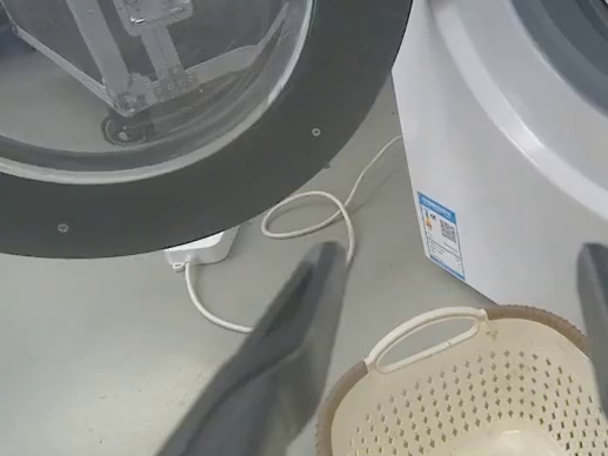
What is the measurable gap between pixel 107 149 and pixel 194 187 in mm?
68

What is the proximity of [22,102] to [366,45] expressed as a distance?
249 millimetres

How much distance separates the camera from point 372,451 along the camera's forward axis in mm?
524

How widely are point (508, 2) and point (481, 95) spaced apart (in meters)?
0.088

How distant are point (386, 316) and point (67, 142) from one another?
0.426 m

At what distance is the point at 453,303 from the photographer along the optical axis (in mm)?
721

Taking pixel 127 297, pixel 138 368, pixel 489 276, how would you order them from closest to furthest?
pixel 489 276
pixel 138 368
pixel 127 297

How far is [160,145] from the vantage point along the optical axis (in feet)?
1.577

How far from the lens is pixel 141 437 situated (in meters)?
0.707

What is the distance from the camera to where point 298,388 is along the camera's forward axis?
0.087 meters

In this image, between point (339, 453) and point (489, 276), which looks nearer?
point (339, 453)

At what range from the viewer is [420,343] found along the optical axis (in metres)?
0.497

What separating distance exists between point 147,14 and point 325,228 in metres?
0.538

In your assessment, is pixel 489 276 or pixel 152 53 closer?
pixel 152 53

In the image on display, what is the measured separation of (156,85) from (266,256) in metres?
0.483

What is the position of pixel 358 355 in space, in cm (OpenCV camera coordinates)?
(6.5, 15.5, 70.2)

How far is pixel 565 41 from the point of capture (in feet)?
1.356

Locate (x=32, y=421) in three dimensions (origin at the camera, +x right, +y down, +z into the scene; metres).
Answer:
(-0.318, 0.233, 0.777)

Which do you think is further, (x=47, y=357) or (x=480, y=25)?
(x=47, y=357)

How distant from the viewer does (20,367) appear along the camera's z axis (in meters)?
0.865

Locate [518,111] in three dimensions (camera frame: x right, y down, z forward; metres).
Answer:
(0.191, -0.107, 0.493)

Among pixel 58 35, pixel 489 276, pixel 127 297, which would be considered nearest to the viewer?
pixel 58 35

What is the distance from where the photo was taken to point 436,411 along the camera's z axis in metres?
0.542
